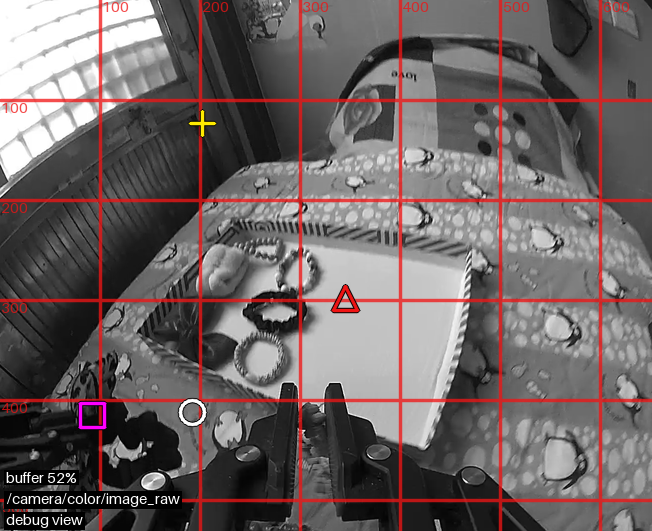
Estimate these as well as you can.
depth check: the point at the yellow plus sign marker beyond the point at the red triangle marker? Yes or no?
yes

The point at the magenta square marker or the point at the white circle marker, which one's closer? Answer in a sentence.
Between the point at the white circle marker and the point at the magenta square marker, the one more in the foreground is the point at the magenta square marker.

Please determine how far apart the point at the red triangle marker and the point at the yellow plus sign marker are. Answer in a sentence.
The estimated distance from the point at the yellow plus sign marker to the point at the red triangle marker is 638 millimetres.

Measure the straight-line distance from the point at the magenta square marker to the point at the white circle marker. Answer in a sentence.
The distance from the point at the magenta square marker to the point at the white circle marker is 131 millimetres.

